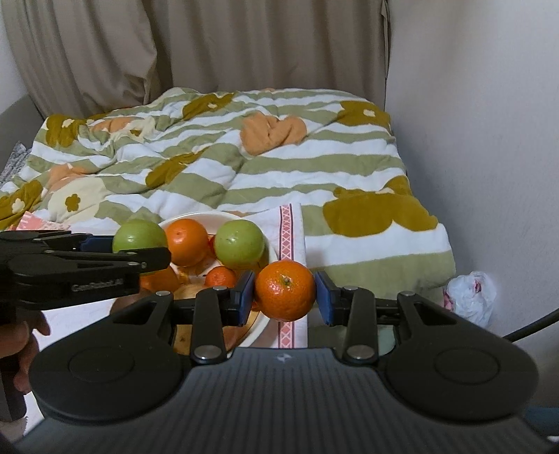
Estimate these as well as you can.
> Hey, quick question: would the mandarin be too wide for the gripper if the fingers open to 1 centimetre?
yes
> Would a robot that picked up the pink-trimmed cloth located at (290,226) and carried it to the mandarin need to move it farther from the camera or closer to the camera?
closer
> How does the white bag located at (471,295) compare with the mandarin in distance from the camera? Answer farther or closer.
farther
